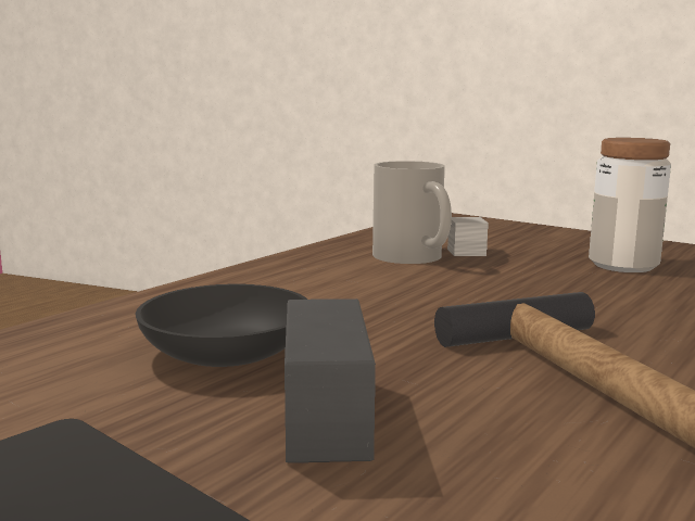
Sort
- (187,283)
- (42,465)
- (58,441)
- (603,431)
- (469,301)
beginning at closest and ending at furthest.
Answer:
(42,465) < (58,441) < (603,431) < (469,301) < (187,283)

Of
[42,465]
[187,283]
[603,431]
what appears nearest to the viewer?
[42,465]

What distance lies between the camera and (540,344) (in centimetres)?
47.0

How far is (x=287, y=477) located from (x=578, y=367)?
189 mm

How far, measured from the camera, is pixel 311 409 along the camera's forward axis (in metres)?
0.34

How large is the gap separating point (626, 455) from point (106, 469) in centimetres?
24.0

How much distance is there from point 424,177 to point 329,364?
38.7cm

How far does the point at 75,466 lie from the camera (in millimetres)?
332

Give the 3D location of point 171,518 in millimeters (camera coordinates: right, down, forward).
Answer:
(-69, 100, 294)

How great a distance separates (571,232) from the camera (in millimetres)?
860

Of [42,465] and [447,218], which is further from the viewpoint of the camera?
[447,218]

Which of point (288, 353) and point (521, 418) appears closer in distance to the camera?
point (288, 353)

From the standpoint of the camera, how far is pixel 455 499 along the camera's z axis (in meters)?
0.32

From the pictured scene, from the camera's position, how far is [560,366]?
1.501ft

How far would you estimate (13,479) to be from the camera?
1.054ft

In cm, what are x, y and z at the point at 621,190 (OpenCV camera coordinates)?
(24.3, -6.2, 67.2)

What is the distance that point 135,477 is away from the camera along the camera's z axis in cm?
32.4

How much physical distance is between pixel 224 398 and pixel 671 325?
0.33m

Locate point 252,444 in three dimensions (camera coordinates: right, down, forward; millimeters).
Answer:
(-46, 90, 370)

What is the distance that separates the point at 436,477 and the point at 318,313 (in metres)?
0.11

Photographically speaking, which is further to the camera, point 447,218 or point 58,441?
point 447,218

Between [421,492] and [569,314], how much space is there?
0.761 feet

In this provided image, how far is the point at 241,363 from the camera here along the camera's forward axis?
1.480 feet
